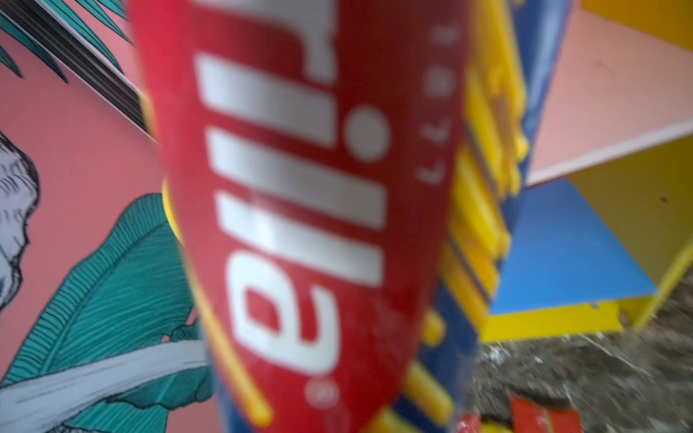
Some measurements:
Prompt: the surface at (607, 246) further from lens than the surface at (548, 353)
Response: No.

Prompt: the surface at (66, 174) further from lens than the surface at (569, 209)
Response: No.

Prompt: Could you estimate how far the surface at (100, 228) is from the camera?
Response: Roughly 36.6 cm.

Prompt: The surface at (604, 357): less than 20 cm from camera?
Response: No.

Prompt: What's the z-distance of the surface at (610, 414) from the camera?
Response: Roughly 35.5 cm.

